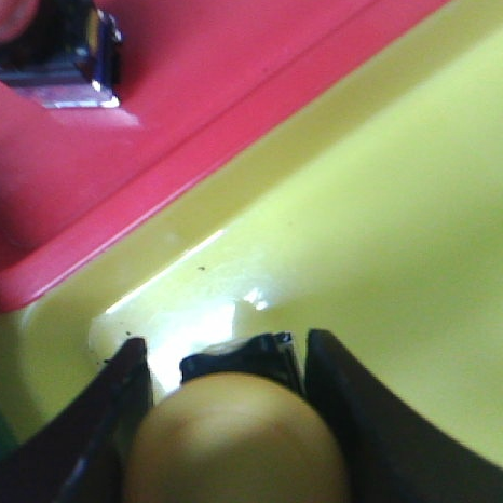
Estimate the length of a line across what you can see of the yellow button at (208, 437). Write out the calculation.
Actual size ≈ 3.2 cm
Endpoints: (136, 437), (334, 437)
Apparent size = 334 - 136 = 198 px
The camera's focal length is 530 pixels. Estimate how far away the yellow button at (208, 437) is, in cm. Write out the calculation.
Distance from the camera = focal length · actual size / apparent size = 530 · 3.2 / 198 = 8.6 cm
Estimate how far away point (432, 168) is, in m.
0.194
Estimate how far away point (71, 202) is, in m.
0.214
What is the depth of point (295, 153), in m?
0.192
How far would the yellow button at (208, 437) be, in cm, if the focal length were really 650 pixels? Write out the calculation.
Distance from the camera = focal length · actual size / apparent size = 650 · 3.2 / 198 = 10.5 cm
